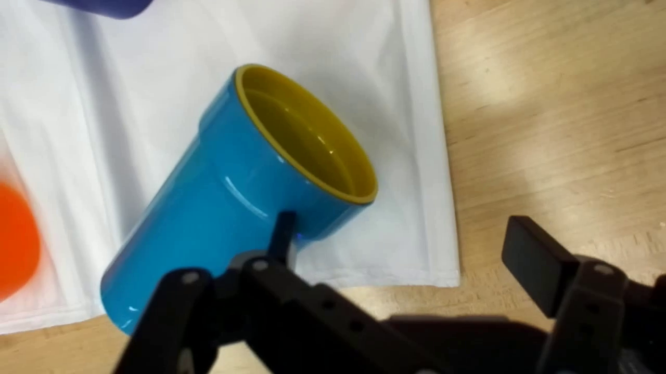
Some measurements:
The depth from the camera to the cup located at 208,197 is 0.157 metres.
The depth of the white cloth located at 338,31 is 0.219 metres.
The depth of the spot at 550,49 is 0.191 metres.
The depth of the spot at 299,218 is 0.154 metres.
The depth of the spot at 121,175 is 0.276 metres.
